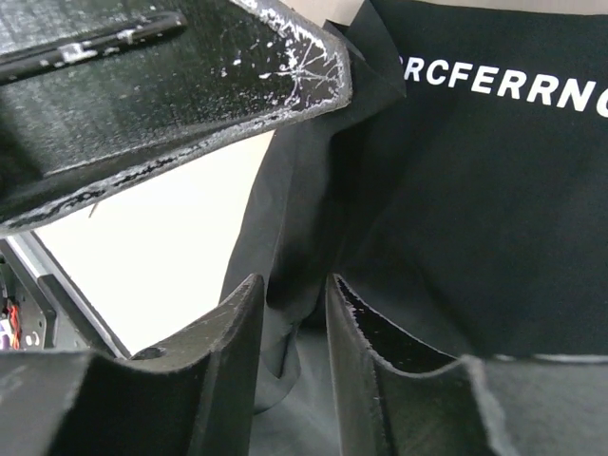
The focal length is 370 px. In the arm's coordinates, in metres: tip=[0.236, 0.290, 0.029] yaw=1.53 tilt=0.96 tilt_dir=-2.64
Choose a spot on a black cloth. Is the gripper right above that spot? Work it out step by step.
Black cloth: pixel (454, 201)
Where the gripper would land: (294, 281)
Offset right in the picture: about 0.056 m
Offset up in the picture: about 0.032 m
Picture right, in the arm's axes = (cos(yaw), sin(yaw)) = (cos(1.53), sin(1.53)) = (0.041, 0.999)
Picture up, in the arm's axes = (-sin(yaw), cos(yaw)) = (-0.999, 0.041)
Move = offset right * picture right + offset up * picture up = 0.056 * (0.041, 0.999) + 0.032 * (-0.999, 0.041) = (-0.030, 0.057) m
New position = tip + move = (0.236, 0.290) + (-0.030, 0.057) = (0.206, 0.347) m
Distance to move = sqrt((-0.030)^2 + 0.057^2) = 0.064 m
Lined up (within 0.02 m)? 0.064 >= 0.02, so no
